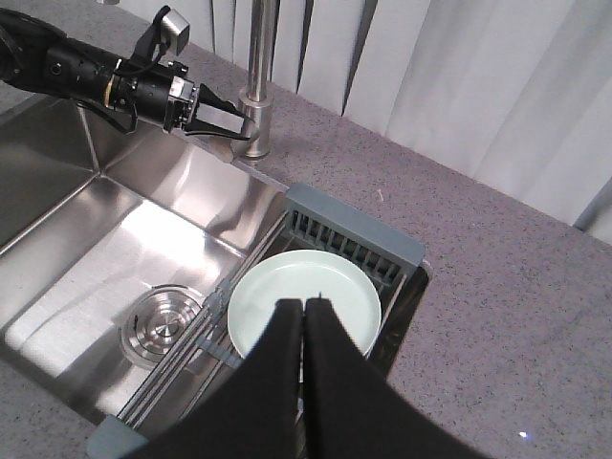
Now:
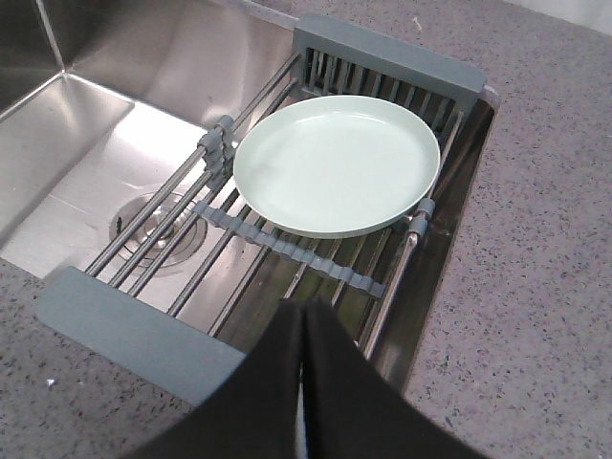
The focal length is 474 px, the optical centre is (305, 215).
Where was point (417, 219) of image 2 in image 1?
hidden
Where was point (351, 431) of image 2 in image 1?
on the gripper
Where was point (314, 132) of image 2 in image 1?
[292, 279]
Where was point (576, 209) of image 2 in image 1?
[467, 382]
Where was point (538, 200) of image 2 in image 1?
[442, 372]
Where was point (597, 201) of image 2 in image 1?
[485, 375]
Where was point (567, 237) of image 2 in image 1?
[456, 407]
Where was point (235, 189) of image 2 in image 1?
[227, 329]
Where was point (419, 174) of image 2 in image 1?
[364, 332]
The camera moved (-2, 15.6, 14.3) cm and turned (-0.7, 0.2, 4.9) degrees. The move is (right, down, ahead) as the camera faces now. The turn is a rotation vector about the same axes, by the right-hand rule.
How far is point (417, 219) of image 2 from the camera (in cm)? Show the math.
In image 1: hidden, so can't triangulate
Depth by eye ≈ 35.5 cm
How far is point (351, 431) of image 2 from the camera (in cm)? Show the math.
In image 1: it moves with the camera, so can't triangulate
Depth by eye ≈ 6.5 cm
